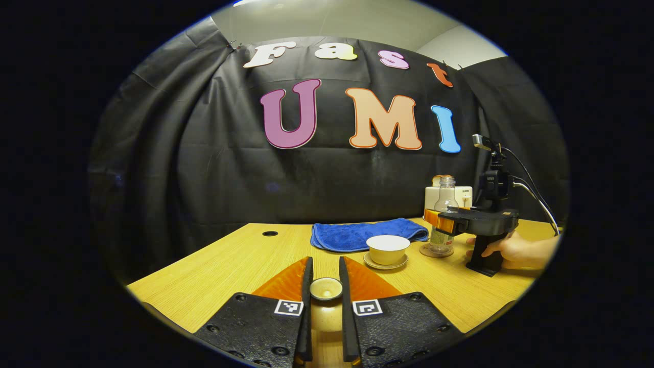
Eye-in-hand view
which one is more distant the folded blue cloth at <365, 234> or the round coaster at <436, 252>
The folded blue cloth.
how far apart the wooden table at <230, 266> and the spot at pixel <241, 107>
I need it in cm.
Approximately 71.6 centimetres.
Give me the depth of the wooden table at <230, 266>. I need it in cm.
Approximately 25.7 centimetres.
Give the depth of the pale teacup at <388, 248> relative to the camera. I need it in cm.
Approximately 26.6 centimetres.
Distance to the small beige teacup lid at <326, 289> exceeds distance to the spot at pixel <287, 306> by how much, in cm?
Approximately 4.0 centimetres.
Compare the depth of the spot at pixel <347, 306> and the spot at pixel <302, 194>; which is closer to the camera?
The spot at pixel <347, 306>.
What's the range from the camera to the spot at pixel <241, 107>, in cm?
Approximately 59.5 centimetres.
